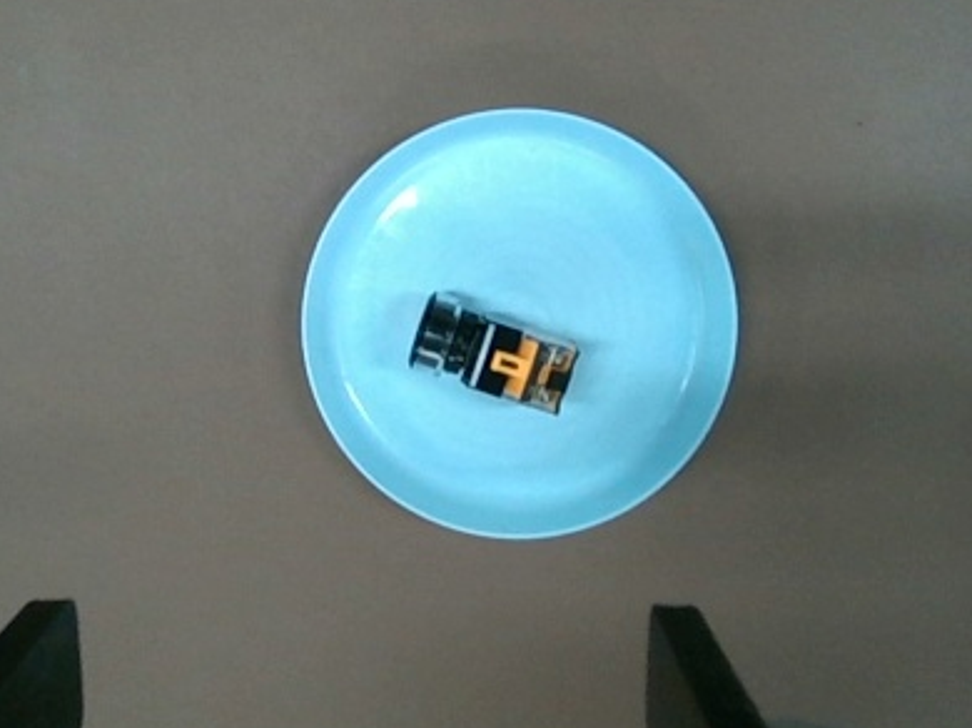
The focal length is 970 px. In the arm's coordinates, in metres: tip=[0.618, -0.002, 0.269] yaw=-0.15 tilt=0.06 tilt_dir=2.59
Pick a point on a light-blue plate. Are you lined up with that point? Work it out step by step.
Light-blue plate: pixel (542, 218)
Spot straight below the gripper: (433, 392)
Error right in the picture ≈ 0.049 m
Error up in the picture ≈ 0.076 m
Picture right, in the arm's axes = (cos(yaw), sin(yaw)) = (cos(-0.15), sin(-0.15)) = (0.989, -0.149)
Picture up, in the arm's axes = (-sin(yaw), cos(yaw)) = (0.149, 0.989)
Move = error right × picture right + error up × picture up = 0.049 × (0.989, -0.149) + 0.076 × (0.149, 0.989) = (0.060, 0.068) m
New position = tip + move = (0.618, -0.002) + (0.060, 0.068) = (0.678, 0.066) m
Length of the move = √(0.060² + 0.068²) = 0.091 m
Lined up (within 0.02 m)? 0.091 ≥ 0.02, so no
